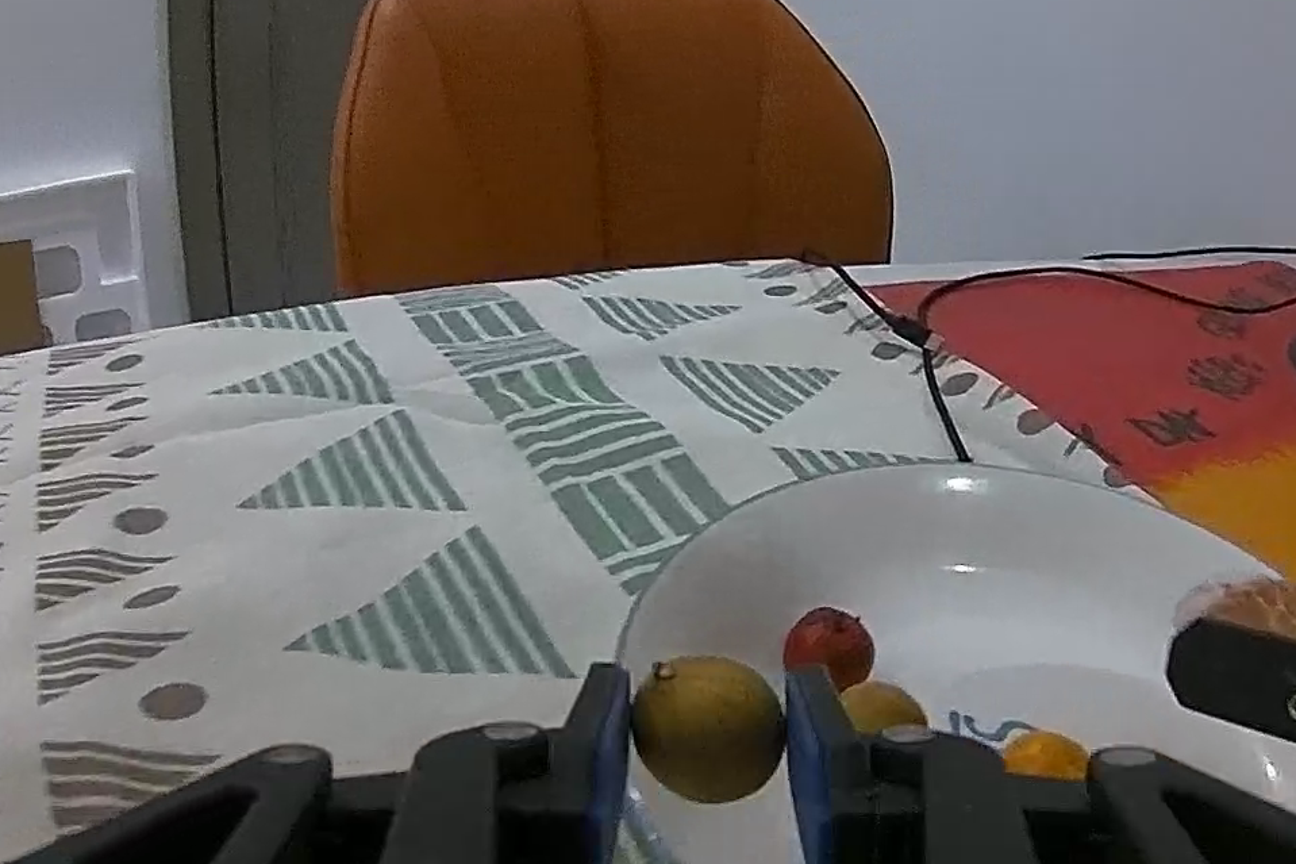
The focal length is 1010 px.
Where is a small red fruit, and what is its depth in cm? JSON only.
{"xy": [825, 636], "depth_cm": 25.2}
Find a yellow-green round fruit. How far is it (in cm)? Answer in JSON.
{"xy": [704, 715], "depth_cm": 13.0}
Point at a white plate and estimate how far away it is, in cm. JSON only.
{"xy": [1011, 594], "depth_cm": 29.0}
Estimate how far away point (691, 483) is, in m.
0.35
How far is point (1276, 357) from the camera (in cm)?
54.8
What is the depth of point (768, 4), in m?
0.81
